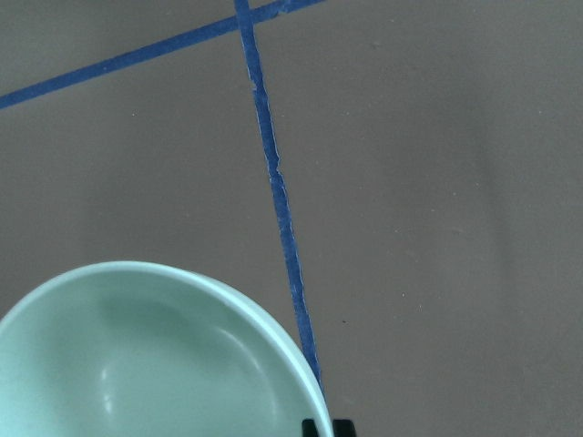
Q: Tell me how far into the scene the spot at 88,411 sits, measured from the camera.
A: ~192 mm
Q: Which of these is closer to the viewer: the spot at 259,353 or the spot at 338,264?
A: The spot at 259,353
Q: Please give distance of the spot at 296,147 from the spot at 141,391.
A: ~171 mm
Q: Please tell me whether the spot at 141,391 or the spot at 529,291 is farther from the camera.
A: The spot at 529,291
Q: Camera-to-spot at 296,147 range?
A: ~283 mm
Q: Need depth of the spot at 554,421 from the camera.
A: ~254 mm
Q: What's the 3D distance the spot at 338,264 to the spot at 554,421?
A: ~160 mm
